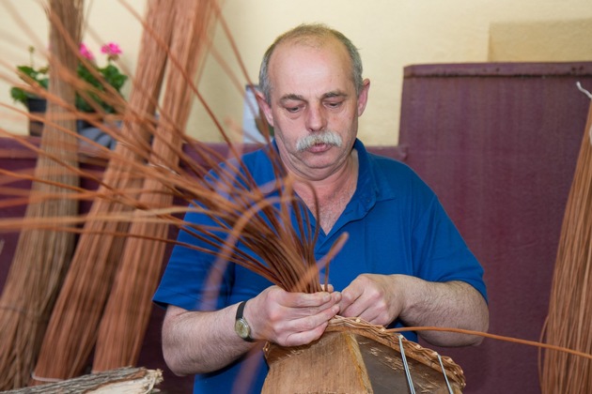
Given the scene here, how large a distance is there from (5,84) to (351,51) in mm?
2281

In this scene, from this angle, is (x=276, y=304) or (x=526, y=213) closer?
(x=276, y=304)

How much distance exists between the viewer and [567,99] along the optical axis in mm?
2367

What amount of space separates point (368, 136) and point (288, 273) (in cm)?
188

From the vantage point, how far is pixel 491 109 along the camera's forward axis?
7.95ft

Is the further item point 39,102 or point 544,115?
point 39,102

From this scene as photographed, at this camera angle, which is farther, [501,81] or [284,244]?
[501,81]

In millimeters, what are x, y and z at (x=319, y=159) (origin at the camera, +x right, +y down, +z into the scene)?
(44, -68, 1498)

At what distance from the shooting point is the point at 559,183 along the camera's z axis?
2396 mm

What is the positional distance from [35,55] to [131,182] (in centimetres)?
121

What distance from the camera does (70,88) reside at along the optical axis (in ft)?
8.46

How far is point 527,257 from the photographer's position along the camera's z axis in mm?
2418

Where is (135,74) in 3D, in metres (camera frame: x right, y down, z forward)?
(-0.54, -0.41, 2.74)

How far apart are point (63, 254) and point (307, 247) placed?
1.62 metres

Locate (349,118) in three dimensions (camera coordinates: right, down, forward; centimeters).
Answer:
(10, -15, 151)

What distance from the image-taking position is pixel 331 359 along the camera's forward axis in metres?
1.10

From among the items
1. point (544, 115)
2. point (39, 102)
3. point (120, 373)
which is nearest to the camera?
point (120, 373)

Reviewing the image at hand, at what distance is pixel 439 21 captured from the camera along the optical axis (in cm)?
291

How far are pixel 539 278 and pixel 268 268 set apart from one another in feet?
4.91

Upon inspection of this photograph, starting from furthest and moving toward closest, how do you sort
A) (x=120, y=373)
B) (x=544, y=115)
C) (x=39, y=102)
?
(x=39, y=102) → (x=544, y=115) → (x=120, y=373)

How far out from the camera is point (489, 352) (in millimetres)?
2428

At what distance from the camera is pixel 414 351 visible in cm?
114

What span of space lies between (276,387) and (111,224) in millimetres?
1447
